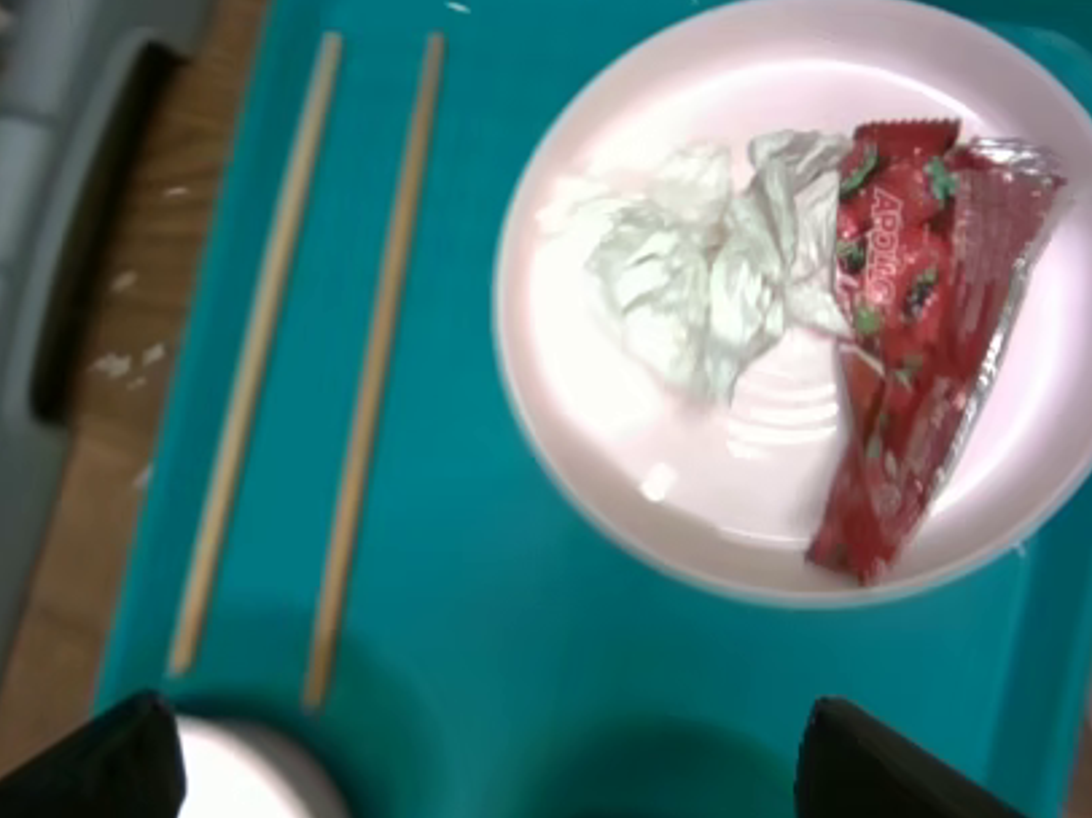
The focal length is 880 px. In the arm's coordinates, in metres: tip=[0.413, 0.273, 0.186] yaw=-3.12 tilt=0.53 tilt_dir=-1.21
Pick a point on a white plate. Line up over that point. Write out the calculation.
White plate: pixel (697, 480)
Going straight down, the gripper lands at: (603, 570)
Error right in the image ≈ 0.031 m
Error up in the image ≈ 0.029 m
Image right, in the arm's axes = (cos(yaw), sin(yaw)) = (cos(-3.12), sin(-3.12)) = (-1.000, -0.022)
Image up, in the arm's axes = (-sin(yaw), cos(yaw)) = (0.022, -1.000)
Move = error right * image right + error up * image up = 0.031 * (-1.000, -0.022) + 0.029 * (0.022, -1.000) = (-0.030, -0.030) m
Goal = tip + move = (0.413, 0.273) + (-0.030, -0.030) = (0.383, 0.243) m
Distance to move = sqrt((-0.030)^2 + (-0.030)^2) = 0.042 m
Already lined up (within 0.02 m)? 0.042 >= 0.02, so no
